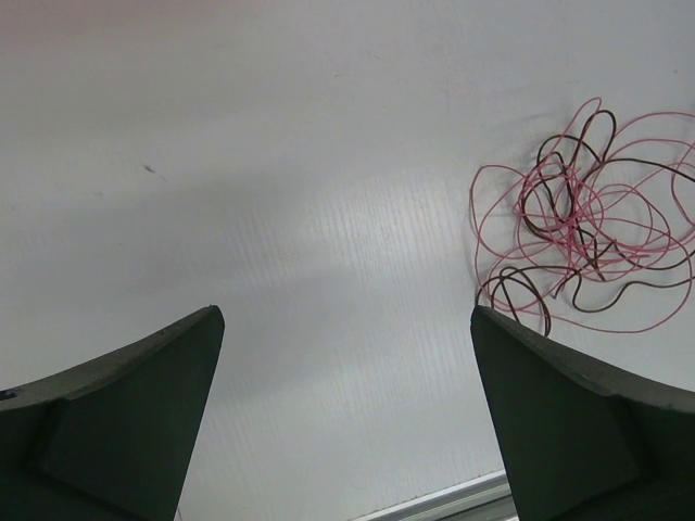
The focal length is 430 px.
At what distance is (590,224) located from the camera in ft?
1.009

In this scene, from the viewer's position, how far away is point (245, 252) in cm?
28.1

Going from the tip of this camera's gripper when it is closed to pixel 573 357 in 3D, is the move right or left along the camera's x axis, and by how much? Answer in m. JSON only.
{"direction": "right", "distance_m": 0.055}

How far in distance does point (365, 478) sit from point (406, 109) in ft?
0.859

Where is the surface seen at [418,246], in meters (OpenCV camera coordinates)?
(0.057, -0.017, 0.294)

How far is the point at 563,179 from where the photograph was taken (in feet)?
0.992

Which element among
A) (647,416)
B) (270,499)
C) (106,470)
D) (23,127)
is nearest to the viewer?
(647,416)

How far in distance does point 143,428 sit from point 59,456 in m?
0.027

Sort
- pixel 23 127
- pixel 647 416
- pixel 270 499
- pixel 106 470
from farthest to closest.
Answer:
pixel 270 499 → pixel 23 127 → pixel 106 470 → pixel 647 416

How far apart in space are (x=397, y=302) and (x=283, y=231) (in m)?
0.092

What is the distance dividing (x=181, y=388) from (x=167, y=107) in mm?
214

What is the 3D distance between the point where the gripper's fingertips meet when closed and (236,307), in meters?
0.149

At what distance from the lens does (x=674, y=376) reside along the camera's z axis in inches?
12.94

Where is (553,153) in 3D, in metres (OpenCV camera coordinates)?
(0.157, -0.085, 0.300)

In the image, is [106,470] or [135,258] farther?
[135,258]

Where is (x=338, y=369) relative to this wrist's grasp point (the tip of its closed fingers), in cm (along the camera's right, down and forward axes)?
(0.2, 5.2, 14.6)

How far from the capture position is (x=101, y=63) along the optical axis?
0.858ft

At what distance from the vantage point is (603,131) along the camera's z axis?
0.303 m

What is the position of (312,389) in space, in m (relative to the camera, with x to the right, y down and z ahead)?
(-0.017, 0.082, 0.294)

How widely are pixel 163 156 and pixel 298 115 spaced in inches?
3.55

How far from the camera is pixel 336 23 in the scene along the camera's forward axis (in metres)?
0.275

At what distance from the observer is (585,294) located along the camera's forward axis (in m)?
0.313

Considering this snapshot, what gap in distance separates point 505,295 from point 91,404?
28.3 cm

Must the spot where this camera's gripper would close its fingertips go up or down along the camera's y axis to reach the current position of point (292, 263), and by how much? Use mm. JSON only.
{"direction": "up", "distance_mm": 22}

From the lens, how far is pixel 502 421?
0.393 ft

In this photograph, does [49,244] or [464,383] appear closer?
[49,244]
